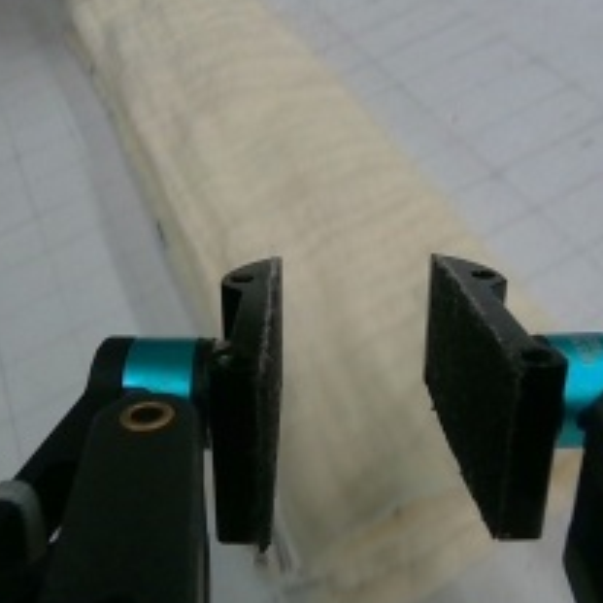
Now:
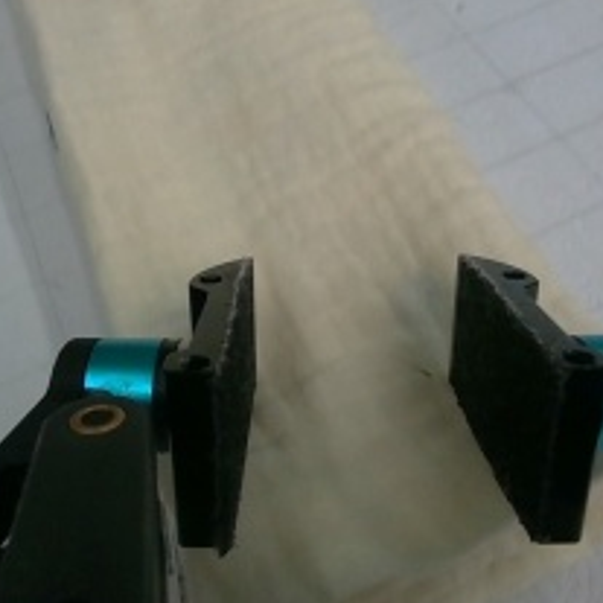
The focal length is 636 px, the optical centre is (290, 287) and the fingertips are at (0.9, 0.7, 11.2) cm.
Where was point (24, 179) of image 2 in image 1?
[141, 271]
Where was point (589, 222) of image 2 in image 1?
[562, 271]
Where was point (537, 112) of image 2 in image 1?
[518, 191]
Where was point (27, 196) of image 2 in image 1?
[144, 284]
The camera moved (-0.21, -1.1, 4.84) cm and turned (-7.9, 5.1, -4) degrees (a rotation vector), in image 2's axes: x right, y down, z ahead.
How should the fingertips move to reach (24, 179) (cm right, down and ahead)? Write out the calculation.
In image 1: (141, 271)
Lens distortion: small
Without the rotation = (141, 271) rotated by (7.9, -5.1, 4) degrees = (82, 168)
Disparity in x = 82 - 24 = 58 px
Pixels from centre = 82 - 290 = -208 px
Depth = (focal length × move right - pixels from centre × move ahead) / disparity = (636 × (-0.21) - (-208) × 4.84) / 58 = (-133.56 - (-1006.72)) / 58 = 873.16 / 58 = 15.1 cm
Right of the camera = (x - centre x) × depth / focal length = (24 - 290) × 15.1 / 636 = -6.3 cm
Down from the camera = (y - centre y) × depth / focal length = (179 - 287) × 15.1 / 636 = -2.6 cm
Offset = (right, down, depth) - fingertips = (-6.3, -2.6, 15.1) - (0.9, 0.7, 11.2) = (-7.2, -3.3, 3.9) cm
Is that point where the fingertips would close? no
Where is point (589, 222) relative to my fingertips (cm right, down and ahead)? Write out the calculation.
In image 1: (562, 271)
Lens distortion: small
Without the rotation = (562, 271) rotated by (7.9, -5.1, 4) degrees = (503, 201)
Disparity in x = 503 - 589 = -86 px
Pixels from centre = 503 - 290 = 213 px
Depth = (focal length × move right - pixels from centre × move ahead) / disparity = (636 × (-0.21) - 213 × 4.84) / (-86) = (-133.56 - 1030.92) / (-86) = -1164.48 / (-86) = 13.5 cm
Right of the camera = (x - centre x) × depth / focal length = (589 - 290) × 13.5 / 636 = 6.3 cm
Down from the camera = (y - centre y) × depth / focal length = (222 - 287) × 13.5 / 636 = -1.4 cm
Offset = (right, down, depth) - fingertips = (6.3, -1.4, 13.5) - (0.9, 0.7, 11.2) = (5.4, -2.1, 2.3) cm
Is that point where the fingertips would close? no
